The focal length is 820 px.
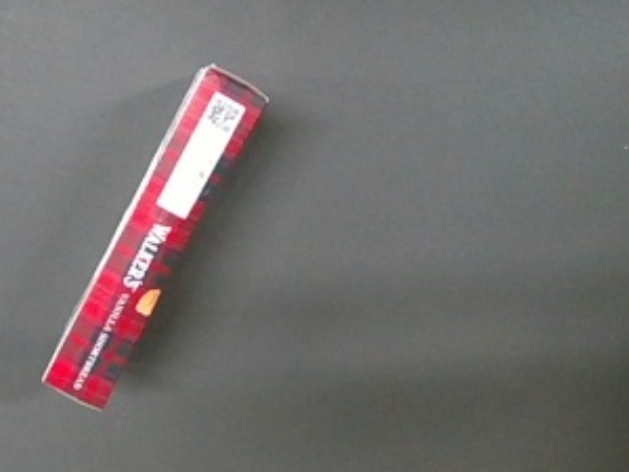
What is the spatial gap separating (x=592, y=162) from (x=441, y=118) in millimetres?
110

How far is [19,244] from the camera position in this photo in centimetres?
53.2

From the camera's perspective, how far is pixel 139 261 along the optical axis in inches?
18.55

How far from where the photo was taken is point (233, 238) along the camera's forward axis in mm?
558

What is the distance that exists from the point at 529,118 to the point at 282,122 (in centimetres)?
16.8

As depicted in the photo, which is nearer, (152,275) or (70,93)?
(152,275)

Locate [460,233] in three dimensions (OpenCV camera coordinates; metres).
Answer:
(0.097, -0.001, 0.583)

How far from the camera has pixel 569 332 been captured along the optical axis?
1.992 feet

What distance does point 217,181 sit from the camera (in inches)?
19.36

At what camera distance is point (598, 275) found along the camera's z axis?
605mm

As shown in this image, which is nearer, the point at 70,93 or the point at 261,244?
the point at 70,93

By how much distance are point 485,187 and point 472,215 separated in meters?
0.02

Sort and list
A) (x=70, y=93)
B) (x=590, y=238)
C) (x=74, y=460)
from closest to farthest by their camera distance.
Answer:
(x=70, y=93) → (x=74, y=460) → (x=590, y=238)

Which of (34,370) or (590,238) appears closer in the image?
(34,370)

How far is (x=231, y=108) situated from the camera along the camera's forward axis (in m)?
0.46

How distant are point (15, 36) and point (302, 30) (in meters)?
0.19

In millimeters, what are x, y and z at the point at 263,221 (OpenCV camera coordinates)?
(-36, -10, 559)

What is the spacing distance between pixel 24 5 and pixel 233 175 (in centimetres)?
18.1

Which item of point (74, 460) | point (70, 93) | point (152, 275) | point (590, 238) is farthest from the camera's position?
point (590, 238)

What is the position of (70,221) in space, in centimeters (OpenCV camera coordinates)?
(-16.6, -1.0, 53.6)

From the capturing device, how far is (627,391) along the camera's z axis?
0.62 metres

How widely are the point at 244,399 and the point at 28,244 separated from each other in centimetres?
18.6

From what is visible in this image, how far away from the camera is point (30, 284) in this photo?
0.54 meters
